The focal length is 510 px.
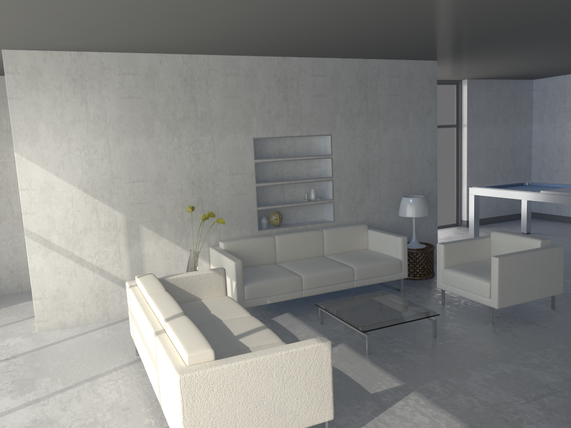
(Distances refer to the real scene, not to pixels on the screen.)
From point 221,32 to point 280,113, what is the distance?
4.87 ft

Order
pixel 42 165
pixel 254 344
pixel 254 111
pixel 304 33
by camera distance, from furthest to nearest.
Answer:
pixel 254 111 → pixel 42 165 → pixel 304 33 → pixel 254 344

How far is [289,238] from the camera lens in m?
5.33

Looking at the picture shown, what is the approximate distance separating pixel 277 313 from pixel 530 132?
6.70m

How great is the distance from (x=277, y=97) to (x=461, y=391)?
3.40m

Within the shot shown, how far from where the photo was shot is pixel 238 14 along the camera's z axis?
11.5 feet

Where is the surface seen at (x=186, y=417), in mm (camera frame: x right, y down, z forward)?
(-456, 941, 2343)

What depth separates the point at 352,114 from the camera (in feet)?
18.9

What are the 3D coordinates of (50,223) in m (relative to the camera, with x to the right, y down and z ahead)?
(-2.12, 0.08, 4.60)

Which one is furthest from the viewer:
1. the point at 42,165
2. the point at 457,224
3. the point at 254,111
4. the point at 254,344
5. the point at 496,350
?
the point at 457,224

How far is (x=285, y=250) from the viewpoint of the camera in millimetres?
5331

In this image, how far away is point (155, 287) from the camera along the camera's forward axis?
3541 millimetres

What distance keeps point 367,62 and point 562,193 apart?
285 cm

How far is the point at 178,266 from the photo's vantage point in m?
5.13

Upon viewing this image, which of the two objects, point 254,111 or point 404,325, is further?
point 254,111

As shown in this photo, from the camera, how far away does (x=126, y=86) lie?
4.74 metres

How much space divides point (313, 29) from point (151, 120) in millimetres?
1794

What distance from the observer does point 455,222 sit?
8.93m

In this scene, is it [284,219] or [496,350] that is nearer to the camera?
[496,350]

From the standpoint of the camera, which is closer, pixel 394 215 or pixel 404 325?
pixel 404 325

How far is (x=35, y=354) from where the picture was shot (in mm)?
4150

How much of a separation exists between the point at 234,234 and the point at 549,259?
2985mm

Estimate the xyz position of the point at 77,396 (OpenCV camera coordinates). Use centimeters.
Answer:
(-140, 122, 341)
